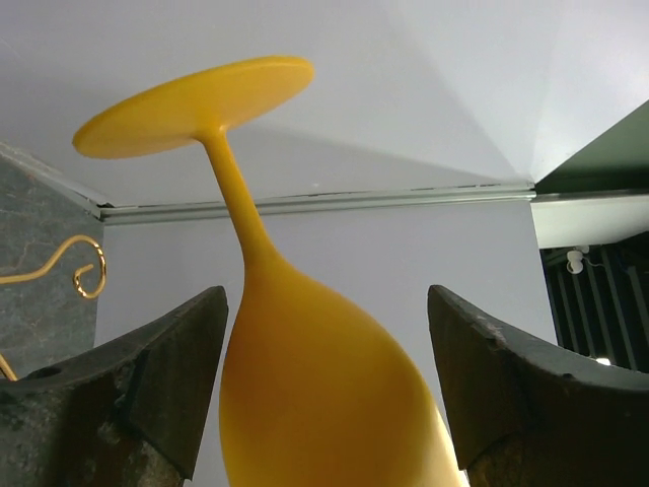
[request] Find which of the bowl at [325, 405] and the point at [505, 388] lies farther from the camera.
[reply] It would be the bowl at [325, 405].
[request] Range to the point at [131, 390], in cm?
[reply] The camera is 7.7 centimetres from the point at [131, 390].
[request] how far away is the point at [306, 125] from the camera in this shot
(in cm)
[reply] 56.2 centimetres or so.
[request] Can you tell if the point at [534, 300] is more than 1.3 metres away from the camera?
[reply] no
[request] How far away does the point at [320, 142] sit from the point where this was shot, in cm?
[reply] Its depth is about 61.9 centimetres.
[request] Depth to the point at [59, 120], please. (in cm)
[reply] The depth is 49.6 centimetres.
